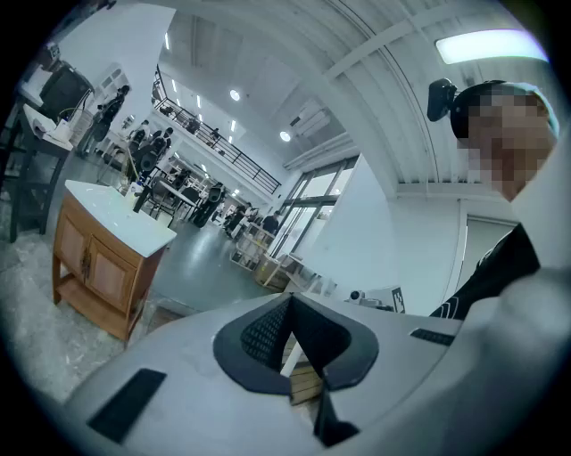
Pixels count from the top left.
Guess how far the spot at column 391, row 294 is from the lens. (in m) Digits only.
0.169
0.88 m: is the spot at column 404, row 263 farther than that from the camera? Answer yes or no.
yes
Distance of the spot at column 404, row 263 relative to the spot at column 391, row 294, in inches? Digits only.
65.3
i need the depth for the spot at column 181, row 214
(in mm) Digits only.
3197
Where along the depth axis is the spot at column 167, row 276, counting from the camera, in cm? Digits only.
93.9
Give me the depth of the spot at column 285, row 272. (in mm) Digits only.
2293
